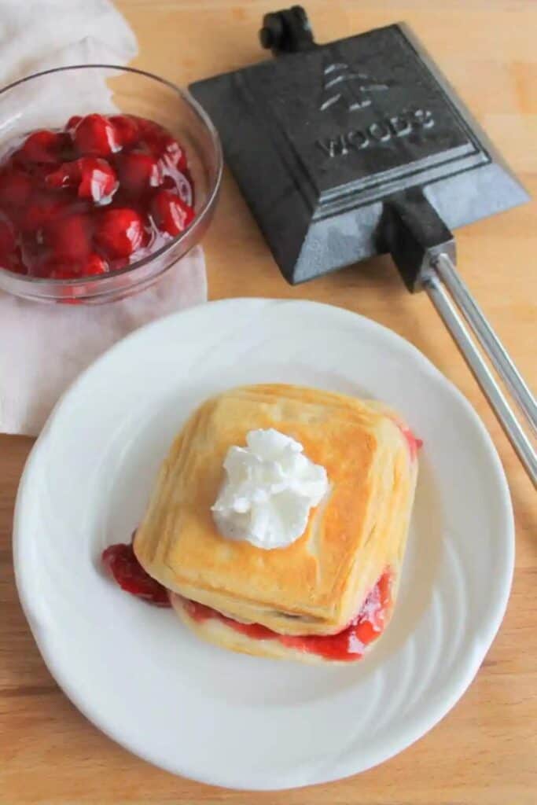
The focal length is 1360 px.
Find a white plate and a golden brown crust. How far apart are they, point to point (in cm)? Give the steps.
White plate: at (211, 681), depth ≈ 51.1 cm
Golden brown crust: at (330, 531), depth ≈ 49.6 cm
Offset in the image plane ≈ 7.2 cm
Depth offset = 51.1 − 49.6 = 1.5 cm
Straight-line distance = √(offset in the image plane² + depth offset²) = √(7.2² + 1.5²) = 7.4 cm
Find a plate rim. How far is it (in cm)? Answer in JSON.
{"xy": [418, 723], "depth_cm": 49.5}
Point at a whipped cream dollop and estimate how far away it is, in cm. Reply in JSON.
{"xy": [268, 490], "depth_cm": 48.9}
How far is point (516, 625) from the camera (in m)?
0.542
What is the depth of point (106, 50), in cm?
66.8
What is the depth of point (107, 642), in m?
0.512
